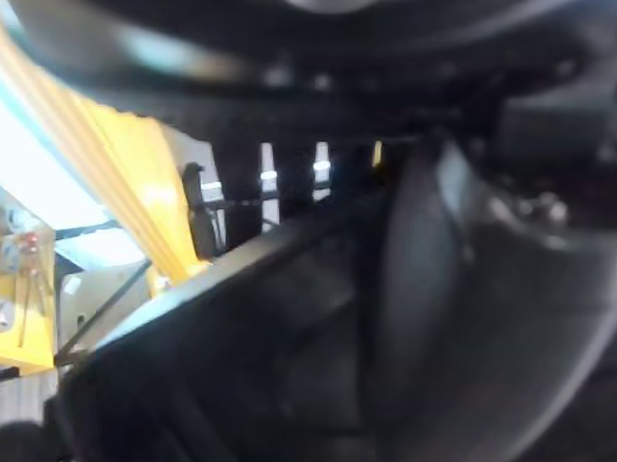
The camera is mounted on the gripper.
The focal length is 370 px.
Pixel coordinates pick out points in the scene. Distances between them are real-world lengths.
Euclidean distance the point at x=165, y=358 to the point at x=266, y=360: 23 mm
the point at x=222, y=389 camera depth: 82 mm
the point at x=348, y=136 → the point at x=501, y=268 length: 32 mm
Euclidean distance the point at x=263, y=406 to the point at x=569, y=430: 58 mm
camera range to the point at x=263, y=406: 81 mm
